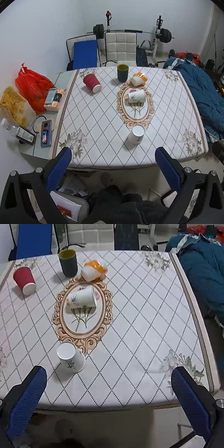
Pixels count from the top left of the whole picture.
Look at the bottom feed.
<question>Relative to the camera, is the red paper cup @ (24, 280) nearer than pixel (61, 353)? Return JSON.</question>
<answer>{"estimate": false}</answer>
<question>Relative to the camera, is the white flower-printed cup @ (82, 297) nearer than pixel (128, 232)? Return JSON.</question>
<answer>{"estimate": true}</answer>
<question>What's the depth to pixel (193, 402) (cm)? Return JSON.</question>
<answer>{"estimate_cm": 8.6}</answer>
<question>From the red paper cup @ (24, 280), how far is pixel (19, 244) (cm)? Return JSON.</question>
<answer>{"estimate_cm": 78.7}</answer>
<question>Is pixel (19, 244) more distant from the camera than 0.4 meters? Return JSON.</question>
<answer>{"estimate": true}</answer>
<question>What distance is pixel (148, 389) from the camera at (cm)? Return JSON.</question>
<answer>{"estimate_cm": 47.4}</answer>
